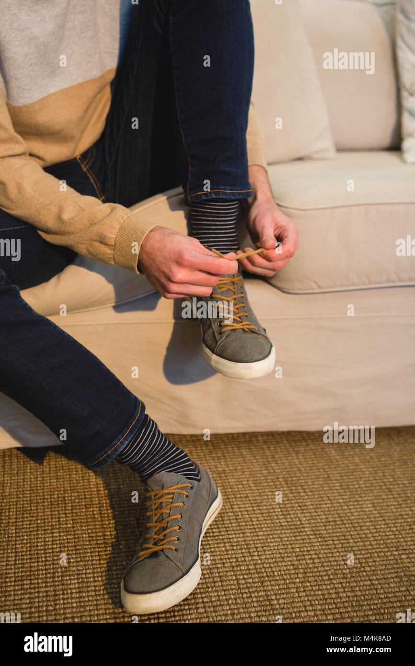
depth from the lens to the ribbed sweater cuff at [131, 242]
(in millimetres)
~1010 millimetres
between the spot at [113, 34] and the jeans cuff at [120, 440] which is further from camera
The spot at [113, 34]
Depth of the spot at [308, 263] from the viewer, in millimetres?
~1193 millimetres
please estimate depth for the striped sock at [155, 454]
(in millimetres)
~1064 millimetres
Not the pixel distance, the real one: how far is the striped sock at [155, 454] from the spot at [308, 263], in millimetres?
~438 millimetres
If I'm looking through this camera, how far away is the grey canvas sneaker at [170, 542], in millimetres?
~1030 millimetres
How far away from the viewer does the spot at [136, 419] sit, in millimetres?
~1018 millimetres
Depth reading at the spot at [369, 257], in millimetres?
~1204 millimetres
